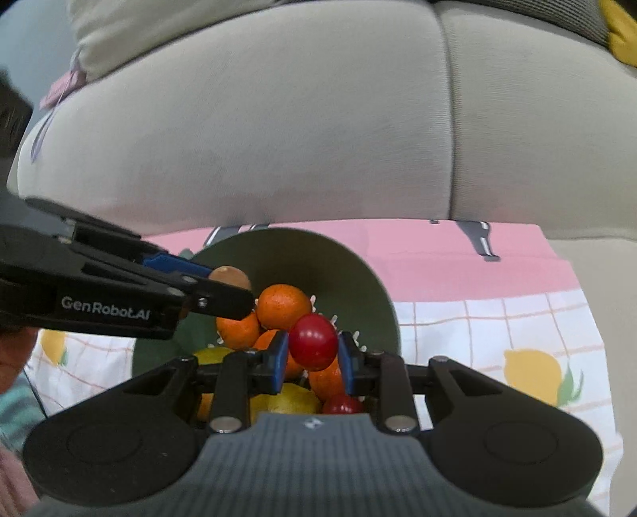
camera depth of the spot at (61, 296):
6.5 centimetres
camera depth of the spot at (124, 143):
35.6 centimetres
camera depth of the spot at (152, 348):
21.3 centimetres
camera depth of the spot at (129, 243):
14.9 centimetres
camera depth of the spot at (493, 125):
26.5 centimetres
